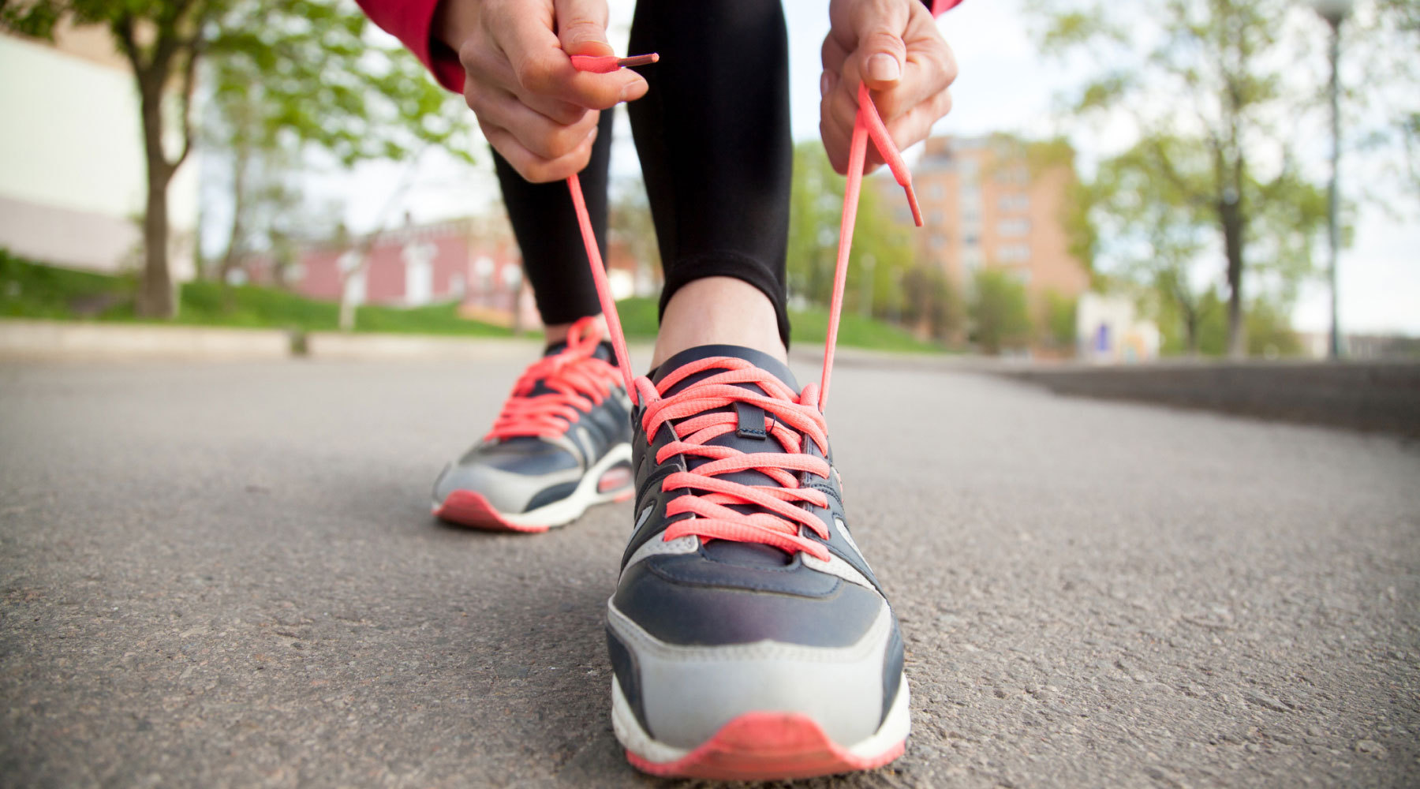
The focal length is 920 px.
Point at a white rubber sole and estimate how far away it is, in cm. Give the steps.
Position in the image: (674, 757)
Opposite edges: (618, 737), (910, 728)
Span in the image = sqrt((910 - 618)**2 + (737 - 728)**2) = 292 px
True span ~ 10.3 cm
Distance from the camera = focal length * true span / span in the image = 920 * 10.3 / 292 = 32.5 cm
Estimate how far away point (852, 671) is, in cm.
32.7
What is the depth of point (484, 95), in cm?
46.0
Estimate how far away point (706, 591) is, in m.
0.35
